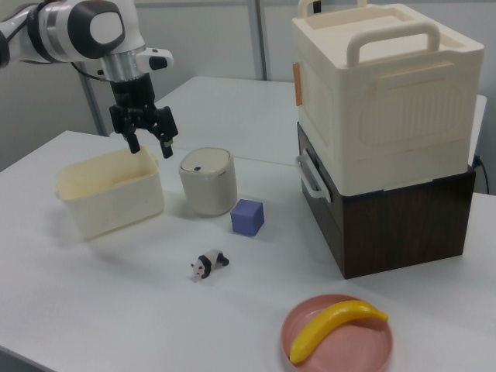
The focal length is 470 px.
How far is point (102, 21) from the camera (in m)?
0.747
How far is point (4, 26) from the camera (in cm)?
73.9
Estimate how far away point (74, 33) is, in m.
0.722
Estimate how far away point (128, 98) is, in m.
0.870
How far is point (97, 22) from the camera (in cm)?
73.9
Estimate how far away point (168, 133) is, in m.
0.894
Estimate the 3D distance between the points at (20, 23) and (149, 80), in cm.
23.3
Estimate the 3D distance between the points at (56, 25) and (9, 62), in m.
0.103
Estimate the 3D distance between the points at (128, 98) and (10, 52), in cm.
20.5
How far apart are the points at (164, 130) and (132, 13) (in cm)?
21.3
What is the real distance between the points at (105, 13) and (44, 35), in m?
0.102
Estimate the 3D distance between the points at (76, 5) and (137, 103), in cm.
20.6
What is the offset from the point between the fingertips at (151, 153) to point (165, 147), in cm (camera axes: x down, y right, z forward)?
-0.9, 3.6, -4.3
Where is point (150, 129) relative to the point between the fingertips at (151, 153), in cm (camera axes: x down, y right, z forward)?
-4.2, 1.1, -6.2
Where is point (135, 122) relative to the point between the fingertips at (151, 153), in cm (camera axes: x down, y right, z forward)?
-6.0, -2.4, -4.0
